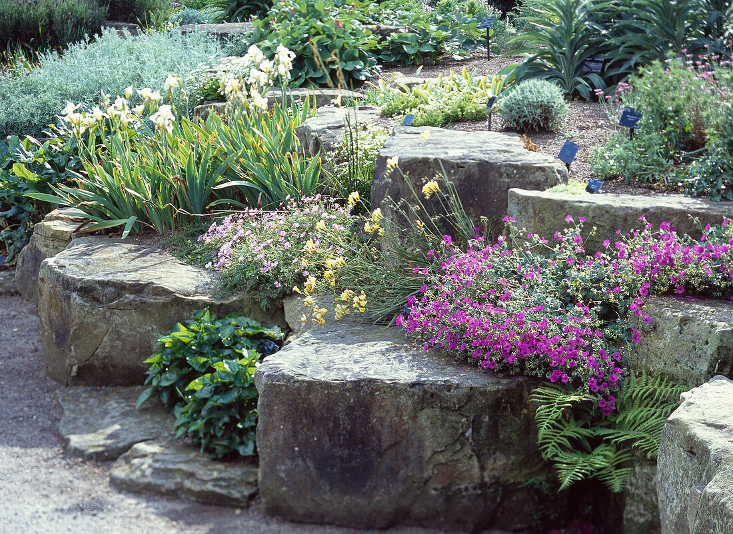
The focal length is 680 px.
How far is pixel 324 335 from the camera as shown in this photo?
3.53m

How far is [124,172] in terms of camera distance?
5008 mm

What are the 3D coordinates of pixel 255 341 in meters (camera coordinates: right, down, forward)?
(-0.65, 0.44, 3.97)

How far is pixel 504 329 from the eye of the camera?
118 inches

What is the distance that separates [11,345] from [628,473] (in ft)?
14.3

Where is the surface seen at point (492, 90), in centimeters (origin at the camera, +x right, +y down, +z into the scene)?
(114, -160, 612)

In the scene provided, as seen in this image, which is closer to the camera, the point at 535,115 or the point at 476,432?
the point at 476,432

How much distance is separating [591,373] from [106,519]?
7.52ft

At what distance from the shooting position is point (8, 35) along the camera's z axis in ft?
40.7

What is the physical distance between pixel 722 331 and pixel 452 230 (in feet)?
5.65

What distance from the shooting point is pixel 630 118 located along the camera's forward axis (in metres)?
4.31

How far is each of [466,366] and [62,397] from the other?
8.59ft

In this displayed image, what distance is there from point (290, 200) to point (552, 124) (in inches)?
85.3

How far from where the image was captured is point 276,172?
16.2 ft

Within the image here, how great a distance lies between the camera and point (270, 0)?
1310 cm

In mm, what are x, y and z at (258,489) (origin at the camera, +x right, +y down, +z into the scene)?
(-523, 1080, 3285)

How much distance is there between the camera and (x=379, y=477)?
3.04 metres

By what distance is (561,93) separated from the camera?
5484 millimetres

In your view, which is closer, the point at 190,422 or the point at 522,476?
the point at 522,476

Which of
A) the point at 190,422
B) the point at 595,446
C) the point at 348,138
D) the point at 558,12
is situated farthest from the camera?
the point at 558,12

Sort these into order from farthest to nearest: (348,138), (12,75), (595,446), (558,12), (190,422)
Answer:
(12,75), (558,12), (348,138), (190,422), (595,446)

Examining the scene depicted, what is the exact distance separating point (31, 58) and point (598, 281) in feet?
38.5

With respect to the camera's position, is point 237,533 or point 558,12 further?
point 558,12
